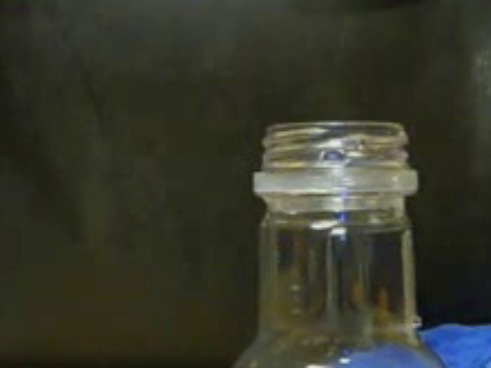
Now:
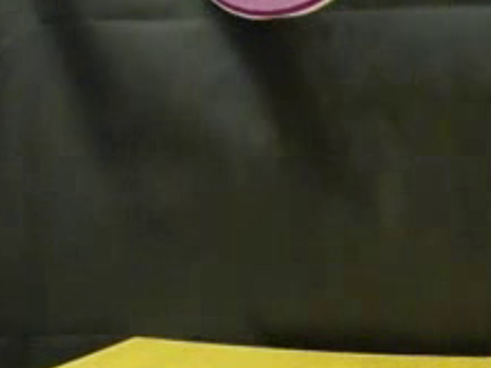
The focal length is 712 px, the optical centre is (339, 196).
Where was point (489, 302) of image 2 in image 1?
[211, 326]
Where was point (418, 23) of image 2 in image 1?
out of view
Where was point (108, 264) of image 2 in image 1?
out of view
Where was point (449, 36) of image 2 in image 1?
[165, 13]
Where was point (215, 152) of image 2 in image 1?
out of view
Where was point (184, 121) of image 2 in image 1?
out of view
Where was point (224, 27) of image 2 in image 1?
out of view
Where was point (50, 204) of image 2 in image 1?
out of view
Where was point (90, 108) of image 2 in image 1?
out of view
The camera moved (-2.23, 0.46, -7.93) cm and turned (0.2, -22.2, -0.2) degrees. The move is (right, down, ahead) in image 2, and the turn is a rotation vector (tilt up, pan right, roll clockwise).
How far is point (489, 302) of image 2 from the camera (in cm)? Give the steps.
In image 1: (211, 326)
Lens distortion: too large to triangulate
Estimated depth ≈ 57.3 cm
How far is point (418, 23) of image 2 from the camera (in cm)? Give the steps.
In image 1: out of view, so can't triangulate
Estimated depth ≈ 56.2 cm
